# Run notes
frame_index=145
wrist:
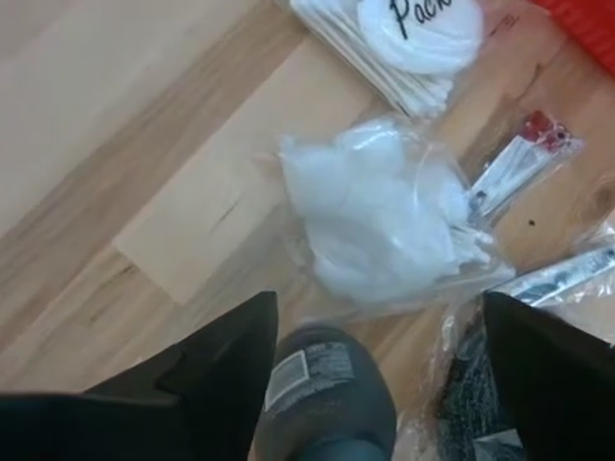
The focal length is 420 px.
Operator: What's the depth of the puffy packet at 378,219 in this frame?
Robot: 16.2 cm
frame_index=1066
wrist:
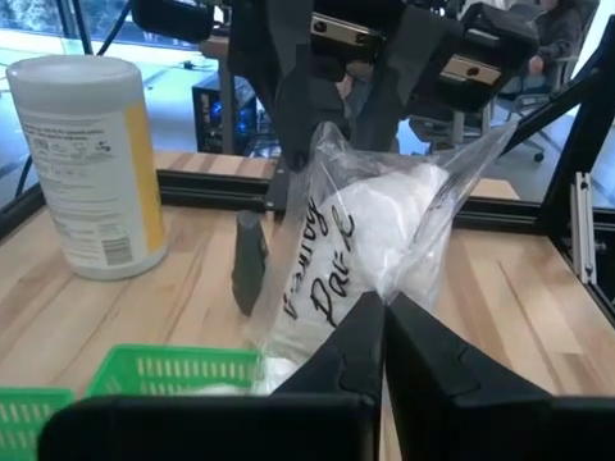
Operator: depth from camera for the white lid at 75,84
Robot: 37.4 cm
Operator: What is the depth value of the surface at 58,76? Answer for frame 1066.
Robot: 38.0 cm
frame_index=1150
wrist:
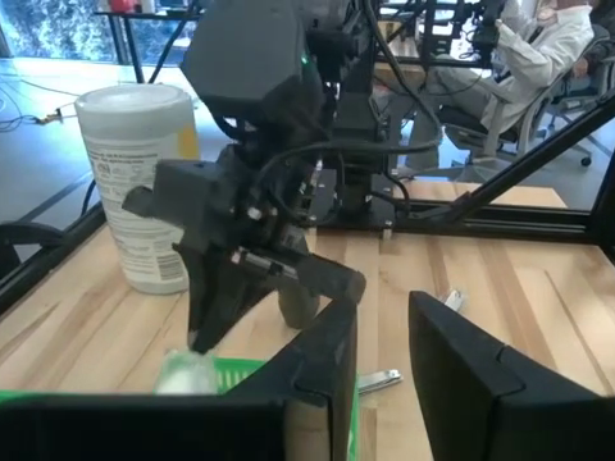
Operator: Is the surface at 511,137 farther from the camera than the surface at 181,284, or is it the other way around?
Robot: The surface at 511,137
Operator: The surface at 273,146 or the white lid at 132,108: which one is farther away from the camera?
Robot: The white lid at 132,108
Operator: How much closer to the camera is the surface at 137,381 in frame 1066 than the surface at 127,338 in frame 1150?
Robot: 10.3 cm
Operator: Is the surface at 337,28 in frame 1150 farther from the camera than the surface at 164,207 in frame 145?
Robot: Yes
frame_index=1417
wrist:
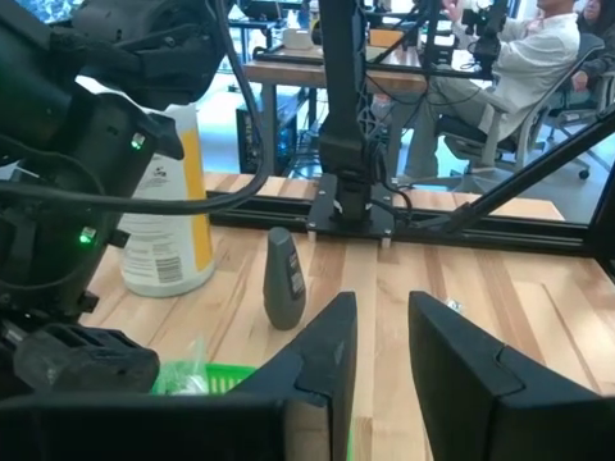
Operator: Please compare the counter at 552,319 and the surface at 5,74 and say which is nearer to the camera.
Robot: The surface at 5,74
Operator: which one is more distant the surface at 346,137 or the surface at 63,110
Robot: The surface at 346,137
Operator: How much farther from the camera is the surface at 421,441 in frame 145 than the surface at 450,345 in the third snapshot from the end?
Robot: 12.1 cm
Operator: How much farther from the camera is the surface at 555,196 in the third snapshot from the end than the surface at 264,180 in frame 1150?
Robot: 30.4 cm
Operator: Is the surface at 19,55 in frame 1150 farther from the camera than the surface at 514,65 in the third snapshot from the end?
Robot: Yes
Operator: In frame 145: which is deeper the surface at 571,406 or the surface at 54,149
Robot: The surface at 54,149
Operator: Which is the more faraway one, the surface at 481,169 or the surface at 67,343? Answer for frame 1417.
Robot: The surface at 481,169
